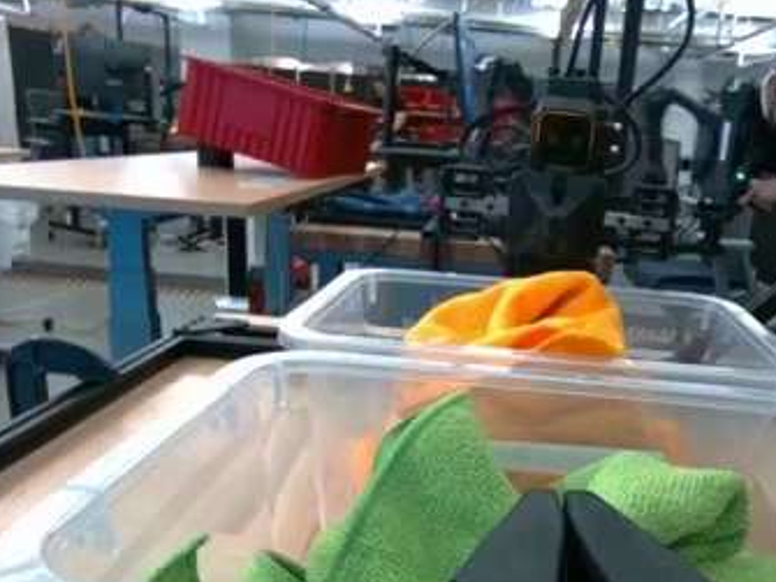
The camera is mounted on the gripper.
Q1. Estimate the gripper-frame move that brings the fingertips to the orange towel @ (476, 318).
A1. Shift 0.9 in left, 1.6 in down and 11.4 in forward.

